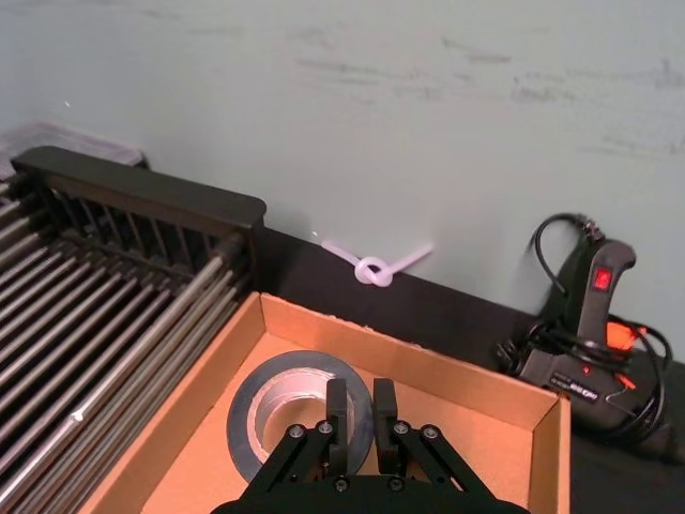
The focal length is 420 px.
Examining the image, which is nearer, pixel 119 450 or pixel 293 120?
pixel 119 450

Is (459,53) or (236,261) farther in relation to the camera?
(236,261)

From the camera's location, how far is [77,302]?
32.9 cm

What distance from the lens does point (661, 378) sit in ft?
0.734

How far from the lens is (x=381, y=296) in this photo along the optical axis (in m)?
0.342

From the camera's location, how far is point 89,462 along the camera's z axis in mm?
198

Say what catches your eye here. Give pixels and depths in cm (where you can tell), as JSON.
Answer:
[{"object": "silver tape", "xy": [280, 413]}, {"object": "brown box", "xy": [450, 375], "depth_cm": 26.0}]

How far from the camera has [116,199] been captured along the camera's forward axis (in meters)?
0.297

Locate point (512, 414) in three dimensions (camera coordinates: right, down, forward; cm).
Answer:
(10.3, 9.3, 25.7)

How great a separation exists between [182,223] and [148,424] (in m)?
0.129

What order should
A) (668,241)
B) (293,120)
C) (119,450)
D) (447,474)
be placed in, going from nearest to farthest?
(447,474), (119,450), (668,241), (293,120)

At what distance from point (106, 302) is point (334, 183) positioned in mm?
198

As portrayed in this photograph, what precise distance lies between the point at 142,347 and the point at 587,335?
0.798 ft

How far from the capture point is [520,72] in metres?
0.228

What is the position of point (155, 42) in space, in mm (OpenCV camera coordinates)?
(-148, -174, 328)

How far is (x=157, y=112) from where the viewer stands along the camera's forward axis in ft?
1.237

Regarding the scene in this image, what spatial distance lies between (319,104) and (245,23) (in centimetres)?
7.2

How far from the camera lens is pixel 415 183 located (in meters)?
0.303
